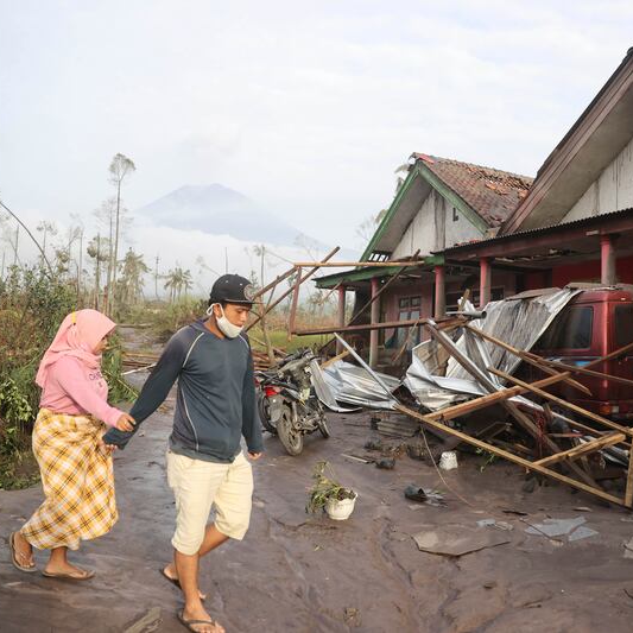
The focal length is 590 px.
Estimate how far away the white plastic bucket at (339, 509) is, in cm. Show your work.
Edges: (324, 507), (354, 507)
Real size: about 26.1 cm
Apparent size = 354 - 324 = 30 px
Depth = focal length * real size / apparent size = 590 * 26.1 / 30 = 513.3 cm
